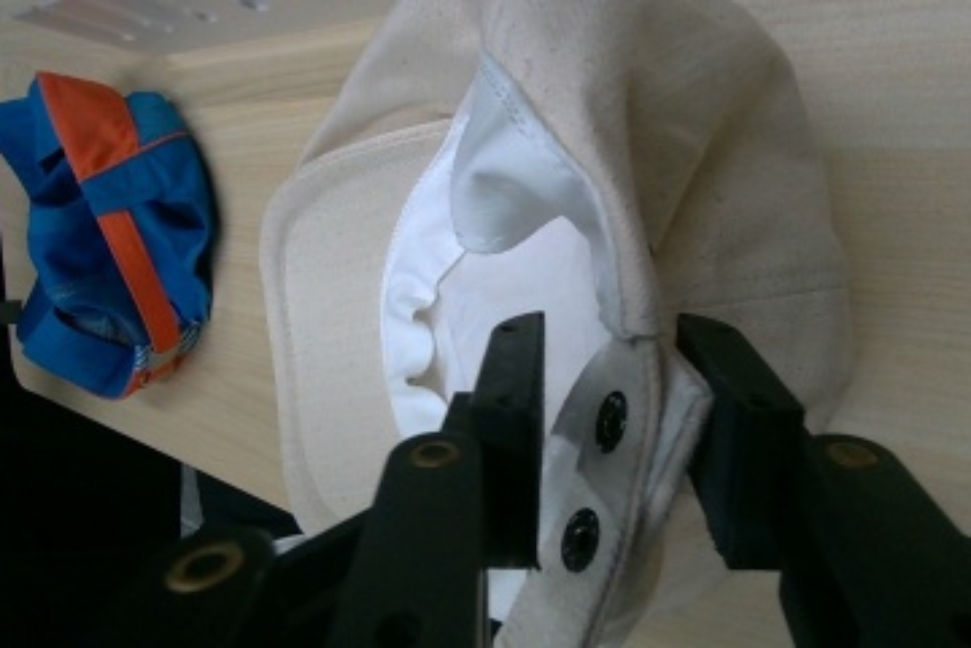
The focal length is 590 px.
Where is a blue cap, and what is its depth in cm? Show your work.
Position in the image: (111, 230)
Opposite edges: (89, 81), (133, 393)
Size in pixels = √((133 - 89)² + (393 - 81)²) = 315 px
Physical size ≈ 17.2 cm
Distance from the camera = focal length × physical size / size in pixels = 590 × 17.2 / 315 = 32.2 cm
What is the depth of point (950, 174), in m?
0.149
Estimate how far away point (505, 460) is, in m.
0.075
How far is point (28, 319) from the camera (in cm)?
35.7
